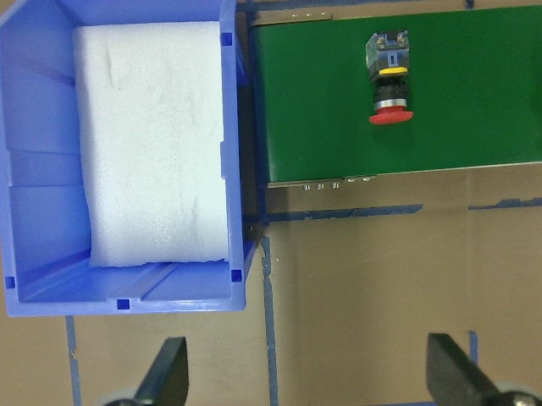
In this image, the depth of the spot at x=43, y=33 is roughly 37.6 centimetres.
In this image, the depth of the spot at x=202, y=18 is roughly 41.3 centimetres.
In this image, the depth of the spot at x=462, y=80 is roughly 37.3 centimetres.
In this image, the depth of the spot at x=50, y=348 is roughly 46.4 centimetres.
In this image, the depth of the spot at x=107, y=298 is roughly 33.2 centimetres.
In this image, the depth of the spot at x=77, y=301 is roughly 33.3 centimetres.
